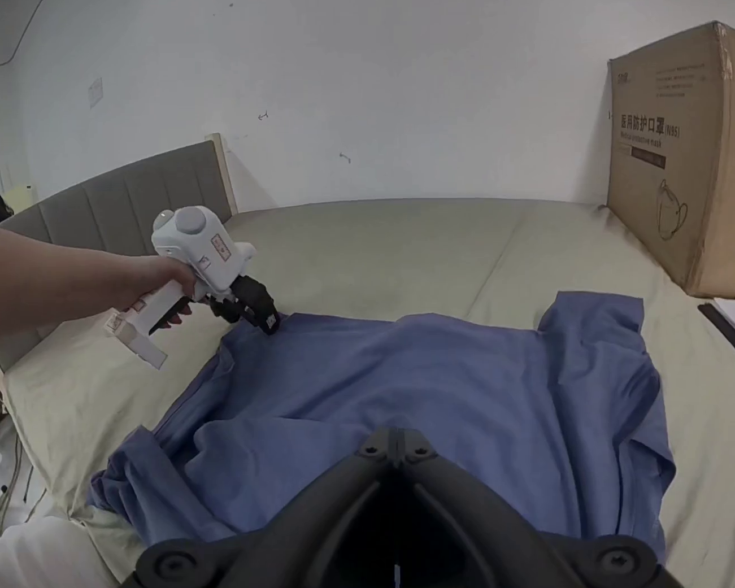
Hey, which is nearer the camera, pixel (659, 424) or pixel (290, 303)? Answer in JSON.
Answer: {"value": "pixel (659, 424)"}
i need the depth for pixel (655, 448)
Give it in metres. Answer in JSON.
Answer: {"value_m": 0.194}
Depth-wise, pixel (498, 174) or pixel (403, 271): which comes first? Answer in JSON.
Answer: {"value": "pixel (403, 271)"}
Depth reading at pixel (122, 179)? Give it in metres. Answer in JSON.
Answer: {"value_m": 0.849}
